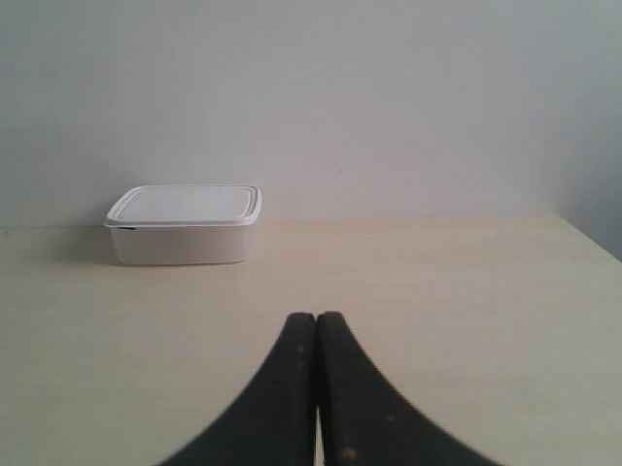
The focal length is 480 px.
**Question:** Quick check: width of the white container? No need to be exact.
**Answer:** I'd estimate 0.18 m.

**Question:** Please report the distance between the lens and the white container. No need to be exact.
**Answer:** 0.57 m from the camera.

